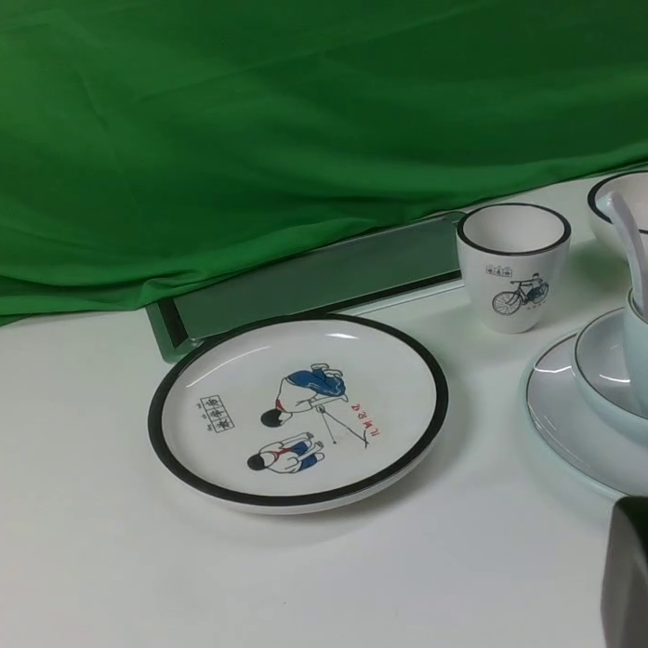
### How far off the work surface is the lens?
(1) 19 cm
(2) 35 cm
2

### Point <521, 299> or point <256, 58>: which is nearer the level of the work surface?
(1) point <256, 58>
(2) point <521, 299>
2

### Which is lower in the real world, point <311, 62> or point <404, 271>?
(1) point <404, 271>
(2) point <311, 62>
1

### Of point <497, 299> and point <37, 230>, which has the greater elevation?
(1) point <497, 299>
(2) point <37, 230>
2

